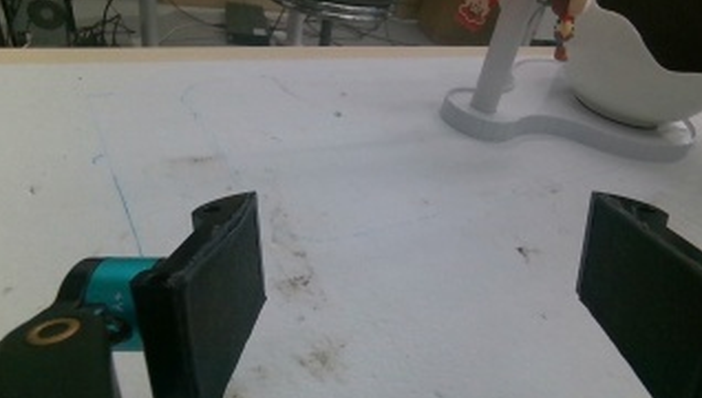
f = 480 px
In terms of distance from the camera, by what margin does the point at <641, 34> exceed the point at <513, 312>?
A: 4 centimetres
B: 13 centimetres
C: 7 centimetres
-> B
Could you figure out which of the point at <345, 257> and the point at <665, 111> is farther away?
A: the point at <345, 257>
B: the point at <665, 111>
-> B
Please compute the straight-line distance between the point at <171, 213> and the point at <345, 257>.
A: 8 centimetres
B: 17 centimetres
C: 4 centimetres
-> A
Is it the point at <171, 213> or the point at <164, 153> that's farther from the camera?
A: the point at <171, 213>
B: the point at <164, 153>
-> B
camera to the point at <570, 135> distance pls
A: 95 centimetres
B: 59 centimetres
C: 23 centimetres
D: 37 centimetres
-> D
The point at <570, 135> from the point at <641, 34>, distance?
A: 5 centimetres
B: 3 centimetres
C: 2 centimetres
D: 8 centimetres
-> D
